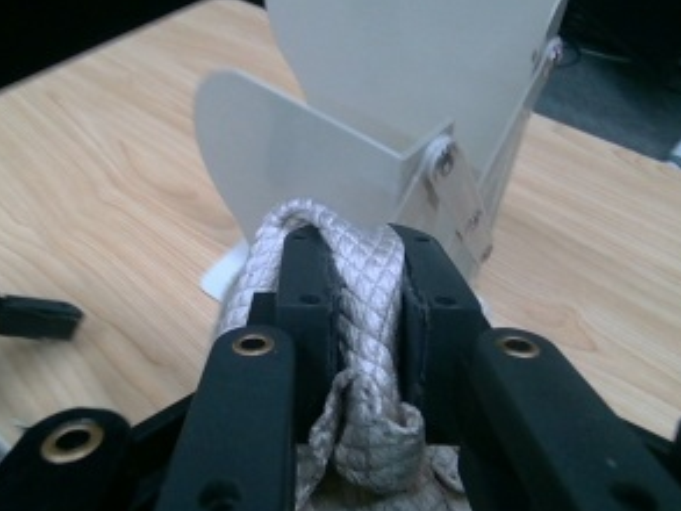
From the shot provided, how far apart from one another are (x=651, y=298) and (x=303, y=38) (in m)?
0.23

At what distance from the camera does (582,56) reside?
1.69m

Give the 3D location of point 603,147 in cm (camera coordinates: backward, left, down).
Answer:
(-37.6, -19.1, -7.9)

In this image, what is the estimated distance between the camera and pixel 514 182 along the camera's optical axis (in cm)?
35.2

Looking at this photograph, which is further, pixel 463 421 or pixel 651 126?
pixel 651 126

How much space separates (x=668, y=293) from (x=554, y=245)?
0.211 ft

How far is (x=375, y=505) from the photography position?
0.09 metres

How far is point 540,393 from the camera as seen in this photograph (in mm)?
63

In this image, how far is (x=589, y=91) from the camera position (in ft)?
5.09

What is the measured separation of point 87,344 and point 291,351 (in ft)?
0.80

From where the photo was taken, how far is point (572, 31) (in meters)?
1.76

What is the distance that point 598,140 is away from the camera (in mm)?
381

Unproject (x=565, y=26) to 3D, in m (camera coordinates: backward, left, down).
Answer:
(-1.776, -0.780, -0.796)

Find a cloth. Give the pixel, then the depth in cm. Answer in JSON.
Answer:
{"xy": [352, 319], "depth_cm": 8.7}

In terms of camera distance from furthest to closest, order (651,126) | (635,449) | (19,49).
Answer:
1. (651,126)
2. (19,49)
3. (635,449)

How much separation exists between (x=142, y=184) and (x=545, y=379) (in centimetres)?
34.2

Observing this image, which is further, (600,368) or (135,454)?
(600,368)

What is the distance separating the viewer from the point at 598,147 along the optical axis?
1.232ft
